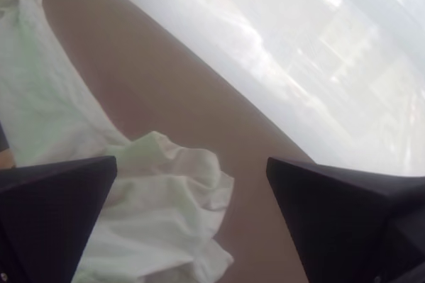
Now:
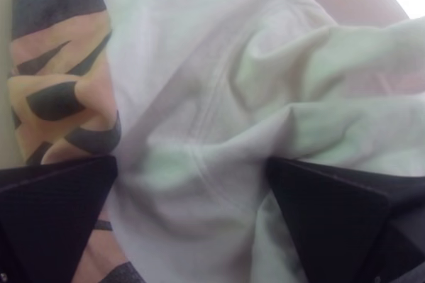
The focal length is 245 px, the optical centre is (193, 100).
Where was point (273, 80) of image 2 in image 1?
hidden
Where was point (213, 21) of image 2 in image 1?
[51, 159]
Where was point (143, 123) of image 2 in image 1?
hidden
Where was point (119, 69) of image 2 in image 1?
hidden
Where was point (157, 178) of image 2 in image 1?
hidden
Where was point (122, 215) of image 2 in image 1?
hidden
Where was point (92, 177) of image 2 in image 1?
on the gripper
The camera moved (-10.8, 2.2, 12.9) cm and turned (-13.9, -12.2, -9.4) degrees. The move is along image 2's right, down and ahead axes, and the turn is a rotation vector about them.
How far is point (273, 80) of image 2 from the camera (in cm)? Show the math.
Same point in image 1: hidden, so can't triangulate
Depth by eye ~ 11.0 cm
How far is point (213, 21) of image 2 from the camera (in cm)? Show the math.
Same point in image 1: (51, 159)
Lens distortion: too large to triangulate
Depth by eye ~ 11.4 cm
